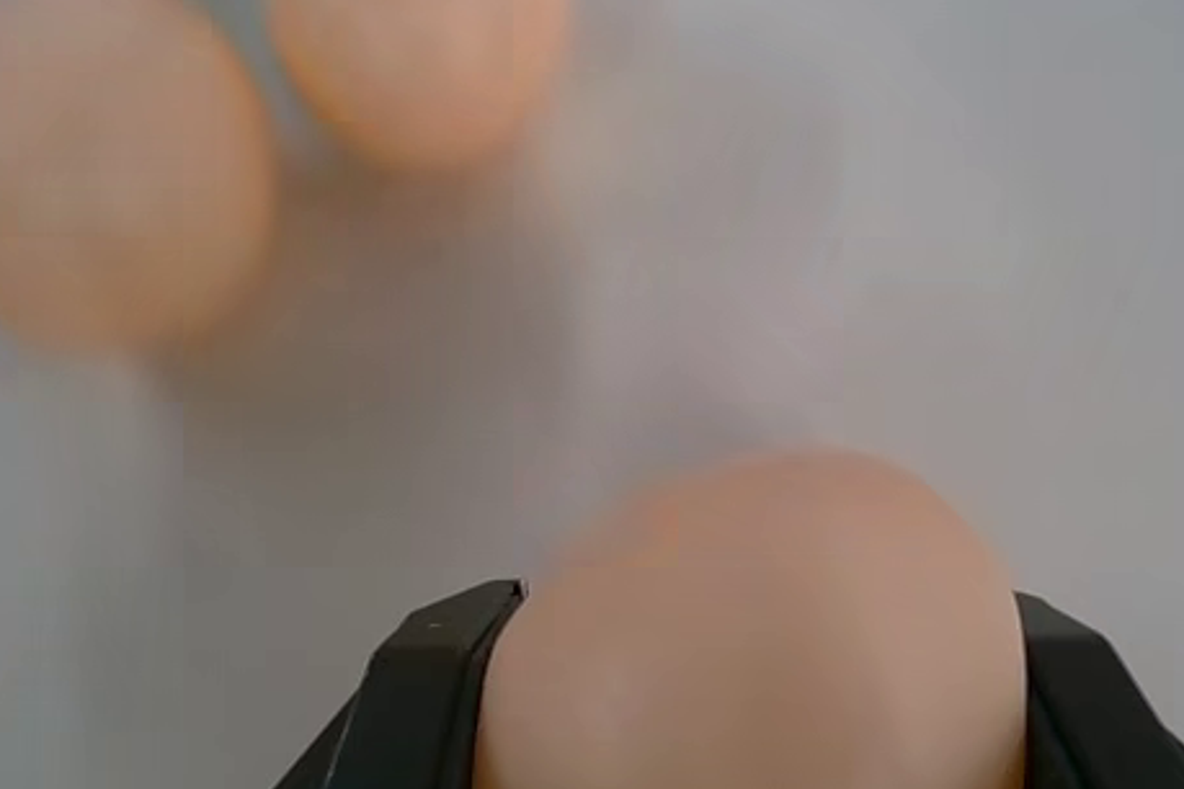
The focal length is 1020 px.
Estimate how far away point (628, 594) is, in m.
0.07
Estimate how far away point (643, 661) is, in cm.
6.9
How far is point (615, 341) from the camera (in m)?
0.14
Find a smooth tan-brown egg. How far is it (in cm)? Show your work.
Pixel: (749, 777)
Edge pixels: (475, 774), (1020, 774)
Apparent size = 1020 - 475 = 545 px
Real size ≈ 3.8 cm
Depth = focal length * real size / apparent size = 1020 * 3.8 / 545 = 7.1 cm
